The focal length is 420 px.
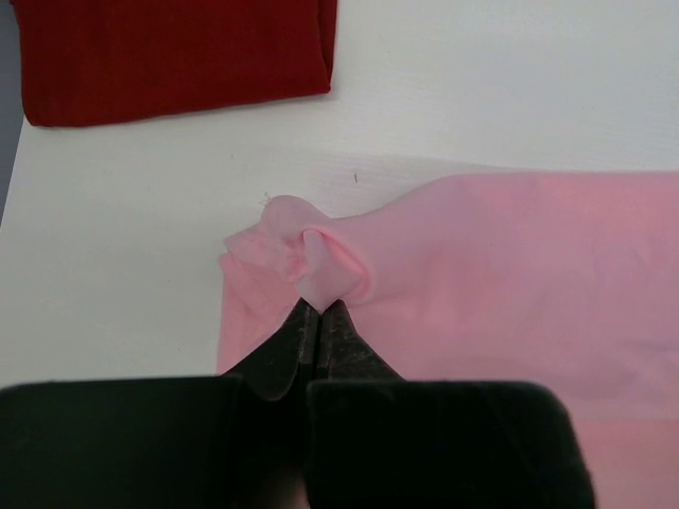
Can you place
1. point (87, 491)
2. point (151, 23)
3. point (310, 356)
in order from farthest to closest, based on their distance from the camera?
point (151, 23) > point (310, 356) > point (87, 491)

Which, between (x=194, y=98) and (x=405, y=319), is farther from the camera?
(x=194, y=98)

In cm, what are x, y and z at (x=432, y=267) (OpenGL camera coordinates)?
(5.4, -0.4, -25.1)

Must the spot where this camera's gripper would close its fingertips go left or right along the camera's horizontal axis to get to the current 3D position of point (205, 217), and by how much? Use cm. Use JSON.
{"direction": "left", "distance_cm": 9.5}

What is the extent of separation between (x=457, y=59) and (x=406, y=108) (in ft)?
0.154

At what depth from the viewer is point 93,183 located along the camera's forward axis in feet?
1.047

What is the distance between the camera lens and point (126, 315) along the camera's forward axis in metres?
0.310

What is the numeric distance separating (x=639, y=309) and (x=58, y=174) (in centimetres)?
42.2

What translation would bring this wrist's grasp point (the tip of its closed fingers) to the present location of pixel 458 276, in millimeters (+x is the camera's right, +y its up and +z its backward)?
(77, 7, -105)

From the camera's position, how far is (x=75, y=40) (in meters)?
0.306

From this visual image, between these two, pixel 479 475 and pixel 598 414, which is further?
pixel 598 414

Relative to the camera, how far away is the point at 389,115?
0.932 ft

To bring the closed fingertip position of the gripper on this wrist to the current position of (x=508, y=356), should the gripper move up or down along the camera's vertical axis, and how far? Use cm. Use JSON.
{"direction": "down", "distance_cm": 4.3}

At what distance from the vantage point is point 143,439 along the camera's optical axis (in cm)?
3.1

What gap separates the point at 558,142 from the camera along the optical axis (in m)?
0.265

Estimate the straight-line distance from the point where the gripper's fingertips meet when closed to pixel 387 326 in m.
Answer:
0.114

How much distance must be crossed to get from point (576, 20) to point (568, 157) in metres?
0.091

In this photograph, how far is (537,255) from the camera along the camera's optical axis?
0.256 m

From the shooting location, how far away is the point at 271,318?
0.266 metres

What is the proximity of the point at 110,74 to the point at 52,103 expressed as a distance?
2.13 inches

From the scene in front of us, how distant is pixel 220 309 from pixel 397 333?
12.9 centimetres

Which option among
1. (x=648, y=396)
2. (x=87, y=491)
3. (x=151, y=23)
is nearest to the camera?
(x=87, y=491)

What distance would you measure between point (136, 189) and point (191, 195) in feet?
0.152

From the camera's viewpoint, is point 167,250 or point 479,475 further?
point 167,250

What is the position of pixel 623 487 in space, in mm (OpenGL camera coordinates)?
(166, -134, -243)

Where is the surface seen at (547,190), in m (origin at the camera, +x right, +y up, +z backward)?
(0.130, 0.044, -0.261)

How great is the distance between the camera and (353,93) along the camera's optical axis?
11.37 inches
